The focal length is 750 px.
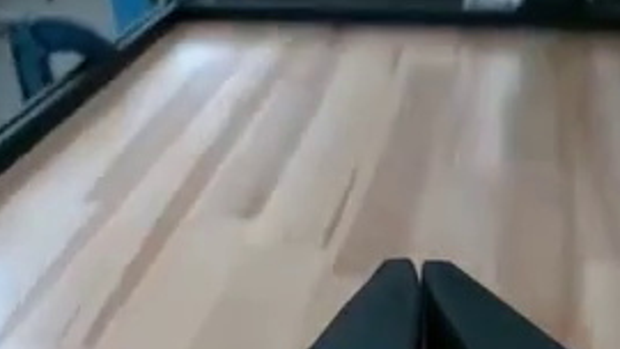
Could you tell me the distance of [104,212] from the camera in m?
0.451

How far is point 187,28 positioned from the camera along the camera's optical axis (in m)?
0.737

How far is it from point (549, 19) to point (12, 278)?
0.500m

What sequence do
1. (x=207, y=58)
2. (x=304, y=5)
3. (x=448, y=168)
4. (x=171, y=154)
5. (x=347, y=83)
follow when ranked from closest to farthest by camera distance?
(x=448, y=168)
(x=171, y=154)
(x=347, y=83)
(x=207, y=58)
(x=304, y=5)

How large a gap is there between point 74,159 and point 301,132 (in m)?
0.155

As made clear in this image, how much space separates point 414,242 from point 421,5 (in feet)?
1.211

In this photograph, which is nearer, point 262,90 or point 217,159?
point 217,159

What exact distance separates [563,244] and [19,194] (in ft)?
1.084

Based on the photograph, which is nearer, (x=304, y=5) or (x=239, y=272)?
(x=239, y=272)

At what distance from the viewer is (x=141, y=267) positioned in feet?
1.317

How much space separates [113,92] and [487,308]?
1.838 feet

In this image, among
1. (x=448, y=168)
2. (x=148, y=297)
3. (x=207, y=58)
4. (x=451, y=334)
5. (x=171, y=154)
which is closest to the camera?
(x=451, y=334)

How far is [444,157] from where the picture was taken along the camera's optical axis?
1.565 feet

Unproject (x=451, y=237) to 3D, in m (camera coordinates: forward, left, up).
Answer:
(0.400, -0.077, -0.034)

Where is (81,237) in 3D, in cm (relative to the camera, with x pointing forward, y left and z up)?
(43.1, 12.9, -3.6)

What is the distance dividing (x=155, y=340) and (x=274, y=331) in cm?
5.5

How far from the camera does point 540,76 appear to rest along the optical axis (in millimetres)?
575

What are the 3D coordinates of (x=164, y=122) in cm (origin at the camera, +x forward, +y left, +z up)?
(55.4, 10.6, 3.8)

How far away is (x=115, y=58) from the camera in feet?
2.102

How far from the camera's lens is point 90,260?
0.410 meters

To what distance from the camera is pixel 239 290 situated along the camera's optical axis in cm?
37.7

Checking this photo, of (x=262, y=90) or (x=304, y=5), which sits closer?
(x=262, y=90)

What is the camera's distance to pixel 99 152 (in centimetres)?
52.1
